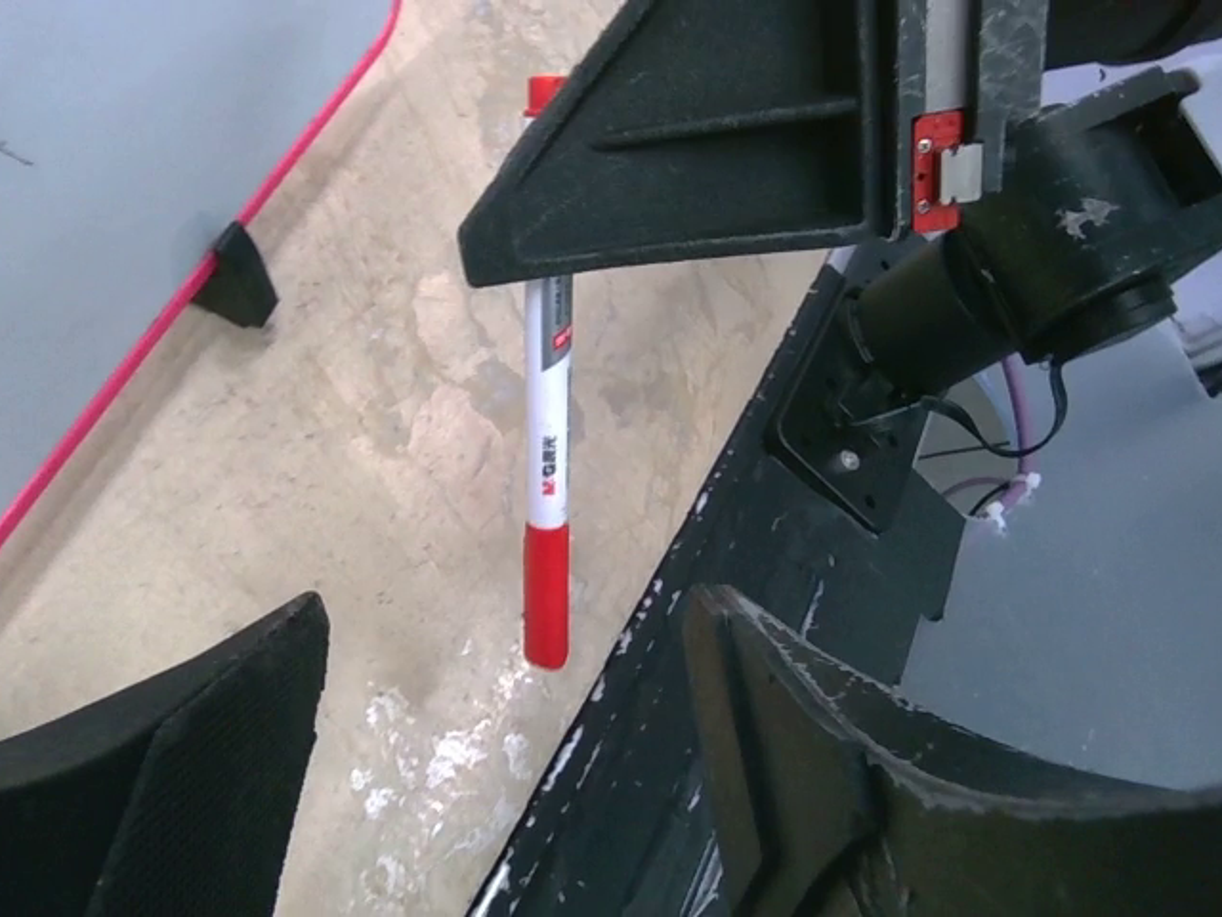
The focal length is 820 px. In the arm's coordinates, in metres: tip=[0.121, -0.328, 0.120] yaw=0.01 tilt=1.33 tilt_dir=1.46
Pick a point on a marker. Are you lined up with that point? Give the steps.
Marker: pixel (548, 295)
Spot straight below the gripper: (365, 700)
Gap right in the picture: about 0.003 m
Gap up in the picture: about 0.067 m
Picture right, in the arm's axes = (cos(yaw), sin(yaw)) = (cos(0.01), sin(0.01)) = (1.000, 0.010)
Picture up, in the arm's axes = (-sin(yaw), cos(yaw)) = (-0.010, 1.000)
Move = gap right * picture right + gap up * picture up = 0.003 * (1.000, 0.010) + 0.067 * (-0.010, 1.000) = (0.002, 0.067) m
New position = tip + move = (0.121, -0.328) + (0.002, 0.067) = (0.123, -0.261) m
Distance to move = sqrt(0.002^2 + 0.067^2) = 0.067 m
Lined up (within 0.02 m)? 0.067 >= 0.02, so no
